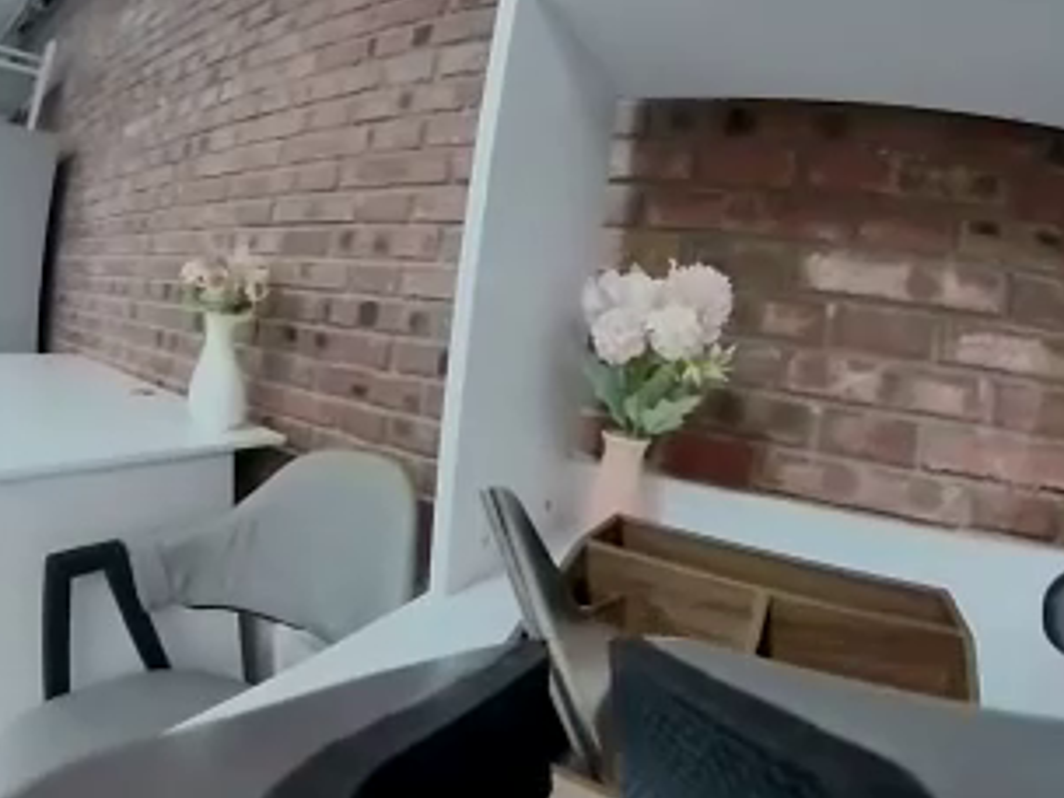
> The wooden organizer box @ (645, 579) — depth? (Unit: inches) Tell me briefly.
Its depth is about 10.0 in.
